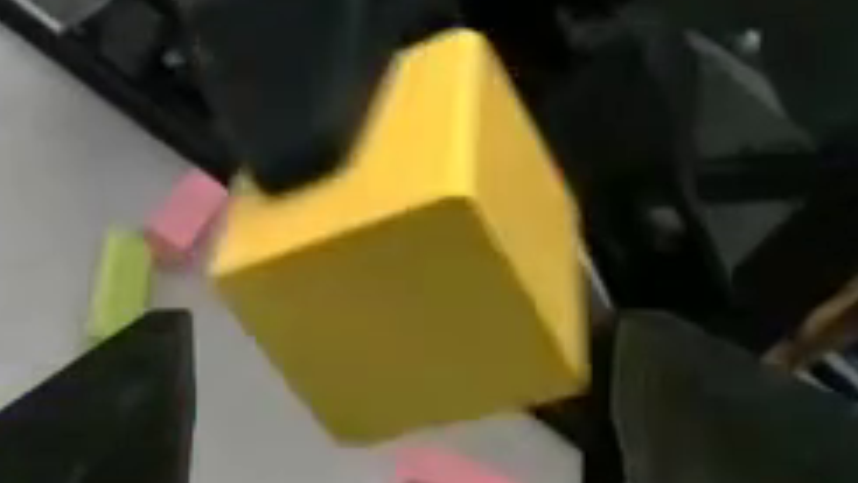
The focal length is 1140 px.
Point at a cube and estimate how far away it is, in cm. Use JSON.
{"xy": [414, 239], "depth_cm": 10.9}
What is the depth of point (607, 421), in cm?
67.6
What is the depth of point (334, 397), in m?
0.122
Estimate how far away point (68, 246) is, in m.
0.542
